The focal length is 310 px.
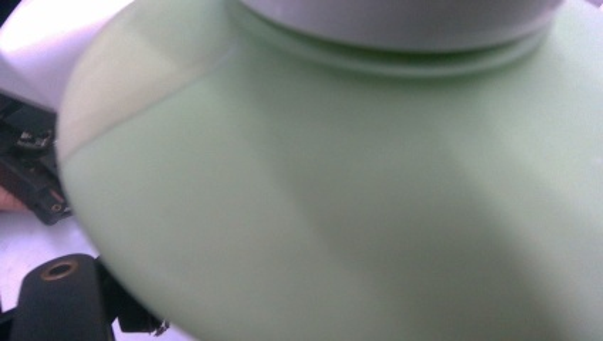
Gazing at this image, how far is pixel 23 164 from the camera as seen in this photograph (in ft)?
0.745

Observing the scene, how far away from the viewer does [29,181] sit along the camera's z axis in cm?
22.8

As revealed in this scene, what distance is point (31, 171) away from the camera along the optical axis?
229mm

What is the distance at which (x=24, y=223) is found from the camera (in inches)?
10.80

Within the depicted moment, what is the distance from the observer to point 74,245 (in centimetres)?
26.6

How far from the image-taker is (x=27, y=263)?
0.834ft

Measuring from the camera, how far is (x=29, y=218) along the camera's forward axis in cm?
27.7

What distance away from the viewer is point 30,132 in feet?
0.758
